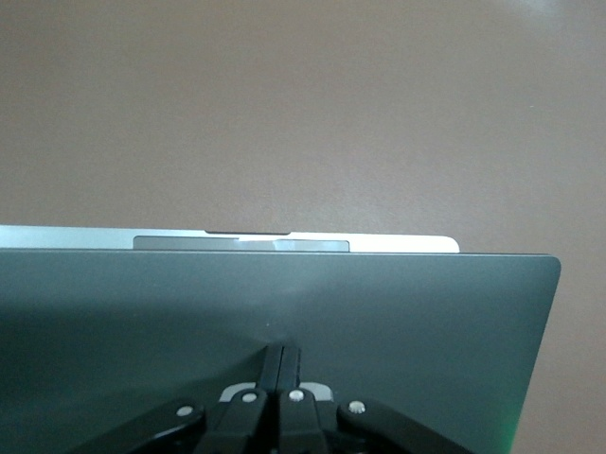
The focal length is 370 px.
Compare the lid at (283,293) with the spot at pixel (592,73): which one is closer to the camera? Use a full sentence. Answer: Between the lid at (283,293) and the spot at pixel (592,73), the one more in the foreground is the lid at (283,293).
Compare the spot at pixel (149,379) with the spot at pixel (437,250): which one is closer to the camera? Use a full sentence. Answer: Between the spot at pixel (149,379) and the spot at pixel (437,250), the one more in the foreground is the spot at pixel (149,379).
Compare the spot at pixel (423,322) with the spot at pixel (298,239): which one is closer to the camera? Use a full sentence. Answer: Between the spot at pixel (423,322) and the spot at pixel (298,239), the one more in the foreground is the spot at pixel (423,322).
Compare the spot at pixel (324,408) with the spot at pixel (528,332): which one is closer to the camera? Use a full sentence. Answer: Between the spot at pixel (324,408) and the spot at pixel (528,332), the one more in the foreground is the spot at pixel (324,408).
